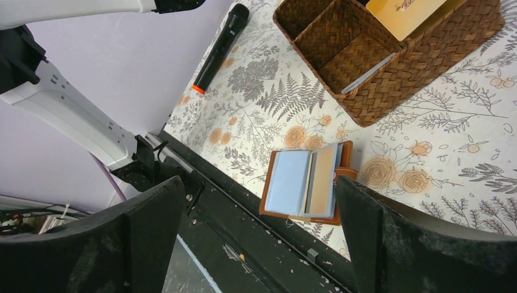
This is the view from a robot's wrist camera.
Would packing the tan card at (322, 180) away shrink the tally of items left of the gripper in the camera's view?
no

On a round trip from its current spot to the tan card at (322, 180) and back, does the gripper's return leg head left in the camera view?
yes

